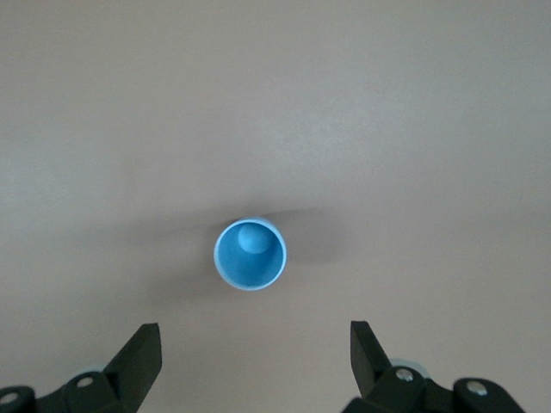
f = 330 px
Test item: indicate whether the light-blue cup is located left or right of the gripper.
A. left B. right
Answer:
A
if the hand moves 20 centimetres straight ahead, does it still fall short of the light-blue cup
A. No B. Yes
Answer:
B
